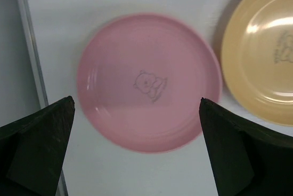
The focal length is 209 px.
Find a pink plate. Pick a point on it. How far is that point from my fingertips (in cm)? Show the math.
Where the fingertips would meet: at (137, 102), depth ≈ 14.9 cm
Pink plate: at (148, 82), depth ≈ 30.3 cm
Forward = object depth - fingertip depth = 30.3 - 14.9 = 15.4 cm
Right of the fingertips ≈ 0.8 cm
Down from the fingertips ≈ -1.1 cm
Distance = √(forward² + right² + down²) = √(15.4² + 0.8² + (-1.1)²) = 15.5 cm
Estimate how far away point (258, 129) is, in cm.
8.7
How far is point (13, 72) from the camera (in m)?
0.375
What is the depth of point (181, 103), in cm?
30.4
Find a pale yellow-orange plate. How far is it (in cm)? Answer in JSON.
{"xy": [276, 49], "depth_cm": 27.1}
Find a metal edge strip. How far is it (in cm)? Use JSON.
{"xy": [28, 39], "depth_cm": 32.5}
